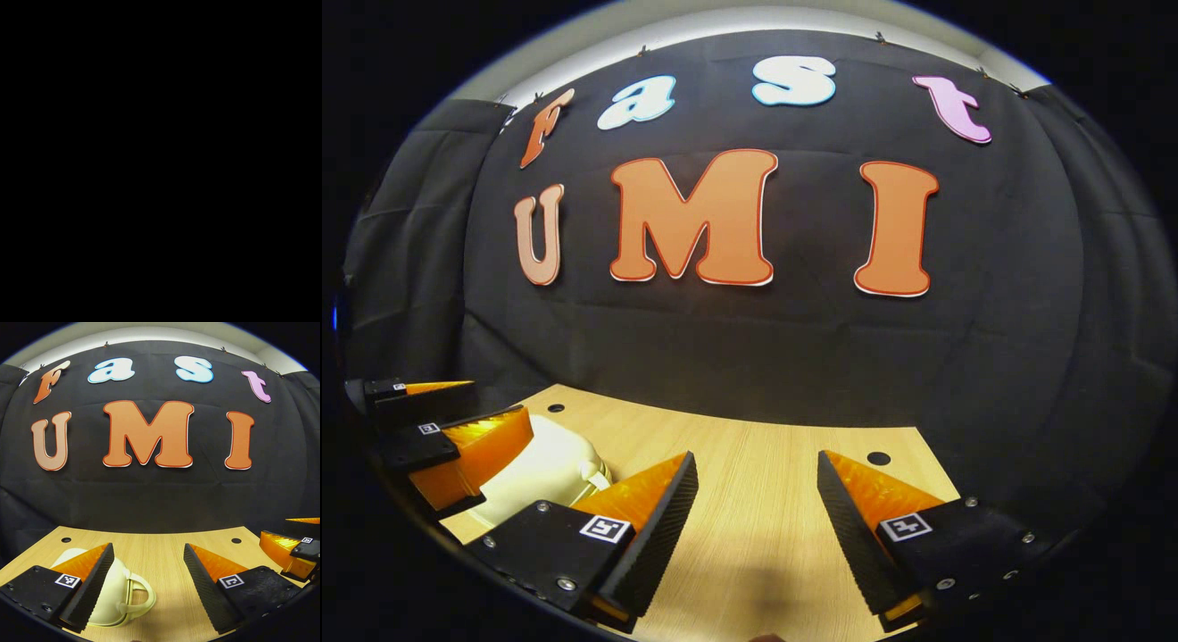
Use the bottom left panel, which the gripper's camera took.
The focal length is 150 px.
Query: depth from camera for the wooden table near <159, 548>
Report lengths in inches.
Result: The wooden table near <159, 548> sits about 25 in away.
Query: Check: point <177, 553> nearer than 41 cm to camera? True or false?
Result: false
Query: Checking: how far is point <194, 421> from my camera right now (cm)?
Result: The camera is 52 cm from point <194, 421>.
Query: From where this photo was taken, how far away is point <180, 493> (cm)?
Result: Estimated at 62 cm.
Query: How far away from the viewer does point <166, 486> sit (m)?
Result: That's 0.61 m.
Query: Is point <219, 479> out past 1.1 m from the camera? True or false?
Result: false
